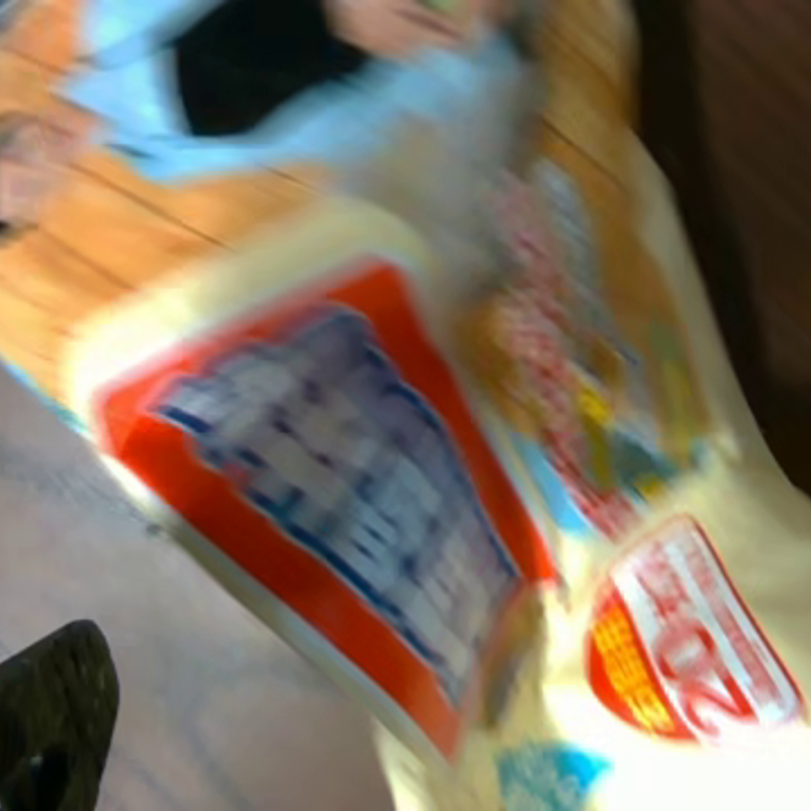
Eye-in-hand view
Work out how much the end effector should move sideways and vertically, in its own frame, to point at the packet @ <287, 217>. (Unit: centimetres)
It's 2.4 cm left and 5.3 cm up.
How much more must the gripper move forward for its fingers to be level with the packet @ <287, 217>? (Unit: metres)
Still 0.027 m.
